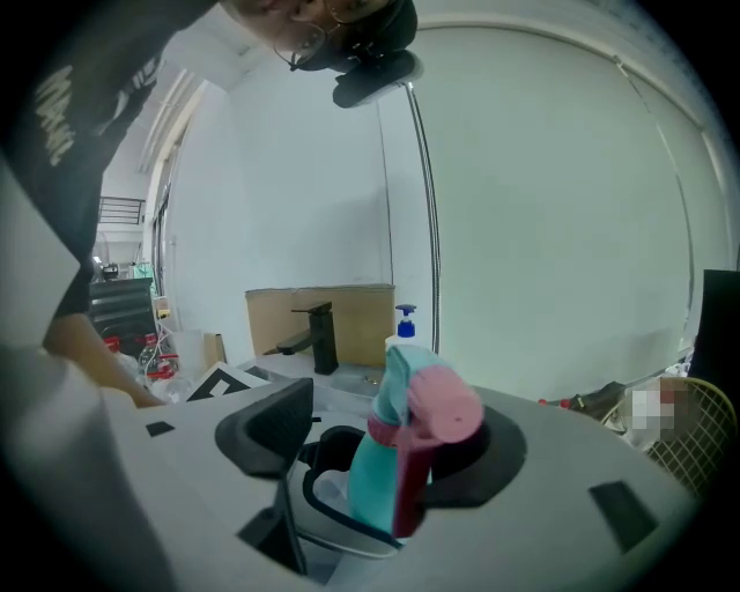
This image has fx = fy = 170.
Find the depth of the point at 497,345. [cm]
52.0
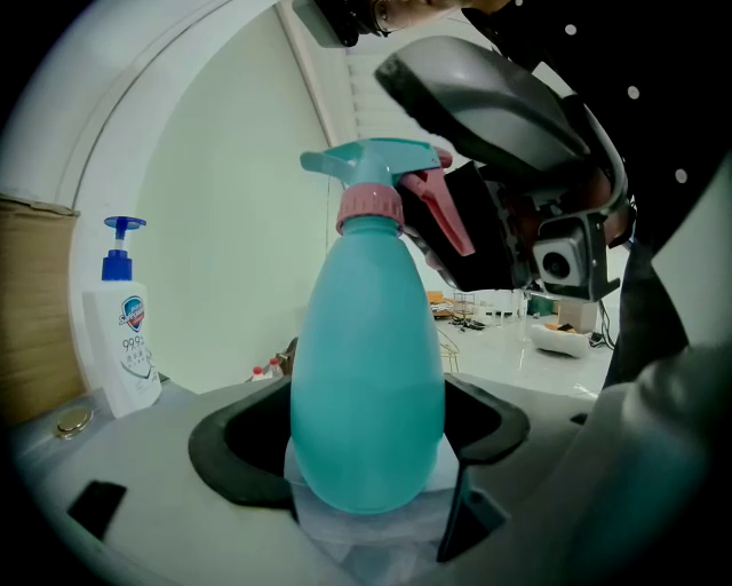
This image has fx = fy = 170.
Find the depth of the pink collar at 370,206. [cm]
8.2
